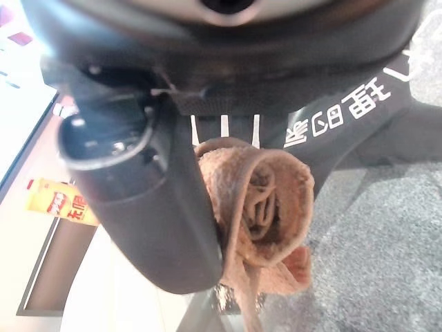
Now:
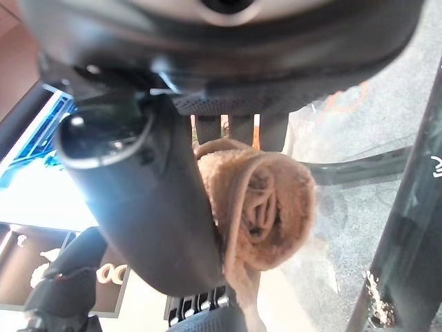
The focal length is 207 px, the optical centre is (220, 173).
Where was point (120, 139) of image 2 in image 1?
moved
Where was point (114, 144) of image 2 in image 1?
moved
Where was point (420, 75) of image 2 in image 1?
hidden
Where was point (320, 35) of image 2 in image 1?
on the gripper
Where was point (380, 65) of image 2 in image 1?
on the gripper
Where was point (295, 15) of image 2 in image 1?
on the gripper
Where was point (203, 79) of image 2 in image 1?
on the gripper
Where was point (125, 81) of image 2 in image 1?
on the gripper
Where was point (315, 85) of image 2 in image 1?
on the gripper
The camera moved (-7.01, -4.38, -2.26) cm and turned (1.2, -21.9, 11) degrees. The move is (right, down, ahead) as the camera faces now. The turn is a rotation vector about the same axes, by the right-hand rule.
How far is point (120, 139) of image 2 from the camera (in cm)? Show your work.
In image 1: it moved, so can't triangulate
Estimated depth ≈ 5.2 cm
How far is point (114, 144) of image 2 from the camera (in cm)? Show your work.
In image 1: it moved, so can't triangulate
Estimated depth ≈ 5.2 cm
